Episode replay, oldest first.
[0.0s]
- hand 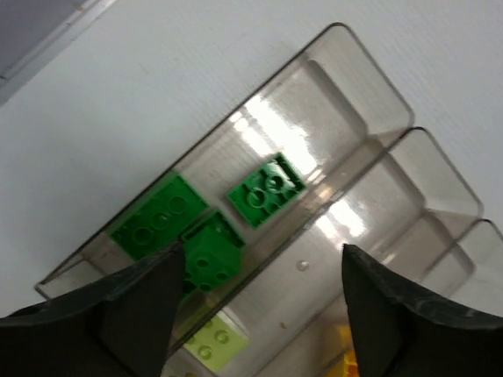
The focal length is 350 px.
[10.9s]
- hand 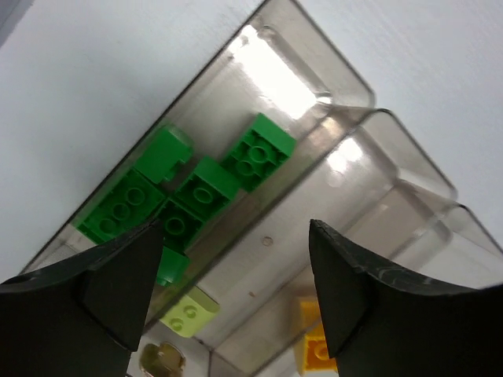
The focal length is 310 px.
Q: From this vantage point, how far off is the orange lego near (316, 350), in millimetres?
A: 230 millimeters
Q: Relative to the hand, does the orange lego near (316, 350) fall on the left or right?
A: Right
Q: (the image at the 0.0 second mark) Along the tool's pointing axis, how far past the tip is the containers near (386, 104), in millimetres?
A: 155 millimeters
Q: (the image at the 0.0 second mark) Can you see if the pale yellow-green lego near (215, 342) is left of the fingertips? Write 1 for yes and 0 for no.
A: 1
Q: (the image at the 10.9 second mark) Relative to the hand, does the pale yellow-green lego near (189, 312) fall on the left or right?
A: Left
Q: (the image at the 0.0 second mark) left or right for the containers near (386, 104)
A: Right
